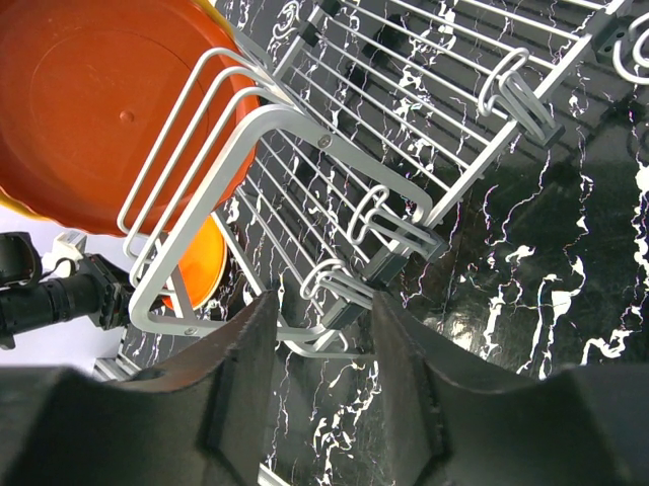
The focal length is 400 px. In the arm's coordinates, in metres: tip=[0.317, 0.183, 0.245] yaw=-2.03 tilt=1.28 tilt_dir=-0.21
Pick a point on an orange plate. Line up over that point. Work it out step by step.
Orange plate: pixel (95, 71)
Where the gripper would land: (509, 339)
Error right in the picture ≈ -0.137 m
Error up in the picture ≈ 0.151 m
Picture right, in the arm's axes = (cos(yaw), sin(yaw)) = (cos(-2.03), sin(-2.03)) = (-0.443, -0.896)
Picture up, in the arm's axes = (-sin(yaw), cos(yaw)) = (0.896, -0.443)
Move = error right * picture right + error up * picture up = -0.137 * (-0.443, -0.896) + 0.151 * (0.896, -0.443) = (0.196, 0.056) m
New position = tip + move = (0.317, 0.183) + (0.196, 0.056) = (0.513, 0.239) m
Distance to move = sqrt(0.196^2 + 0.056^2) = 0.204 m
Lined up before moving (within 0.02 m)? 0.204 >= 0.02, so no
